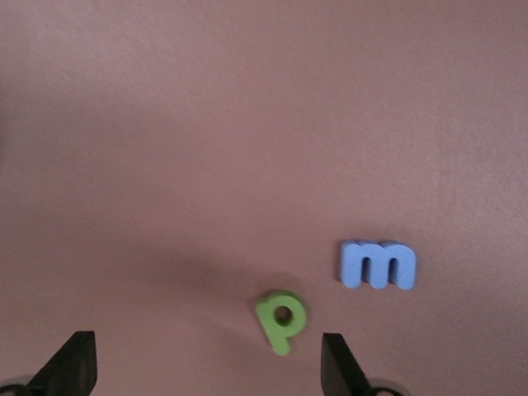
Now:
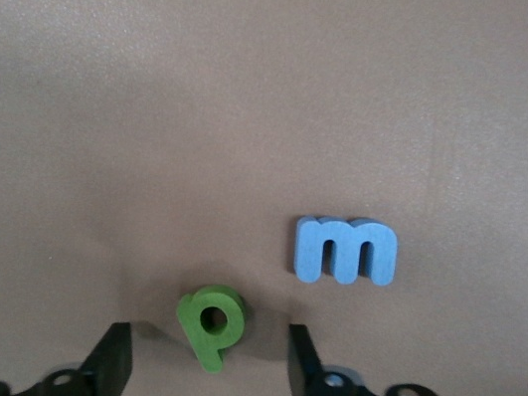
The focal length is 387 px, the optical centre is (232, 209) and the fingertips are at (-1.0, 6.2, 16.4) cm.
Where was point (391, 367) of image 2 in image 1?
[415, 352]
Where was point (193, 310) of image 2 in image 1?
[268, 309]
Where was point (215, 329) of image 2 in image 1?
[284, 322]
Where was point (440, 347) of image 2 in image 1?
[452, 337]
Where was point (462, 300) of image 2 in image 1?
[467, 301]
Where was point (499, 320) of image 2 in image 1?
[497, 316]
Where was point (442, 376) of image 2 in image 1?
[455, 359]
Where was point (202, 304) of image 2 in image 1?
[275, 304]
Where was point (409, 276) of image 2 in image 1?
[425, 282]
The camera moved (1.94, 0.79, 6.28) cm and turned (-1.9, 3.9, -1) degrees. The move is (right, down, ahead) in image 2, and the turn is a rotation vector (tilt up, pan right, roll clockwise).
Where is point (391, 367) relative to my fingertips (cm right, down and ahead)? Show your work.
Match in image 1: (415, 352)
Lens distortion: small
Without the rotation = (415, 352) rotated by (1.9, -3.9, 1) degrees = (380, 337)
Parallax in y = 337 − 367 = -30 px
Pixels from centre = 337 − 209 = 128 px
Depth = (focal length × move down − pixels from centre × move ahead) ÷ parallax = (387 × 0.79 − 128 × 6.28) ÷ (-30) = (305.73 − 803.84) ÷ (-30) = -498.11 ÷ (-30) = 16.6 cm
Right of the camera = (x − centre x) × depth ÷ focal length = (391 − 232) × 16.6 ÷ 387 = 6.8 cm
Down from the camera = (y − centre y) × depth ÷ focal length = (367 − 209) × 16.6 ÷ 387 = 6.8 cm
Offset = (right, down, depth) − fingertips = (6.8, 6.8, 16.6) − (-1.0, 6.2, 16.4) = (7.8, 0.6, 0.2) cm
Would closing now pinch that exact spot? no
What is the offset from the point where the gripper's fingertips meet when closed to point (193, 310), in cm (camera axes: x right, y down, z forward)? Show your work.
Match in image 1: (268, 309)
Lens distortion: small
Without the rotation = (268, 309) rotated by (1.9, -3.9, 1) degrees = (240, 295)
Parallax in x = 240 − 193 = 47 px
Pixels from centre = 240 − 232 = 8 px
Depth = (focal length × move right − pixels from centre × move ahead) ÷ parallax = (387 × 1.94 − 8 × 6.28) ÷ 47 = (750.78 − 50.24) ÷ 47 = 700.54 ÷ 47 = 14.9 cm
Right of the camera = (x − centre x) × depth ÷ focal length = (193 − 232) × 14.9 ÷ 387 = -1.5 cm
Down from the camera = (y − centre y) × depth ÷ focal length = (310 − 209) × 14.9 ÷ 387 = 3.9 cm
Offset = (right, down, depth) − fingertips = (-1.5, 3.9, 14.9) − (-1.0, 6.2, 16.4) = (-0.5, -2.3, -1.5) cm
Would closing now pinch that exact spot? no
